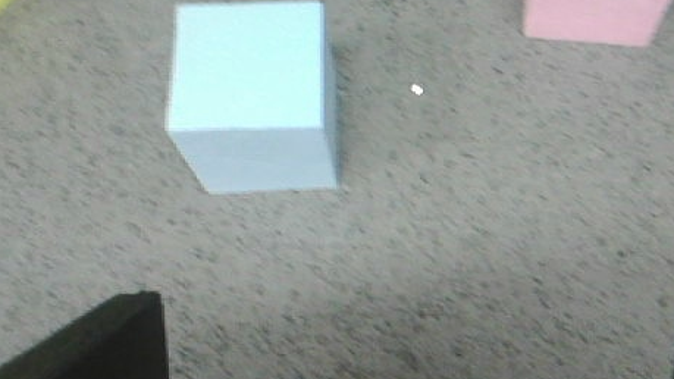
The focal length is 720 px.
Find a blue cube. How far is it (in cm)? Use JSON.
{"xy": [251, 127], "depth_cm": 27.8}
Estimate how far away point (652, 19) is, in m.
0.344
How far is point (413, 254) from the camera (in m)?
0.319
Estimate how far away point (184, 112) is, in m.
0.280
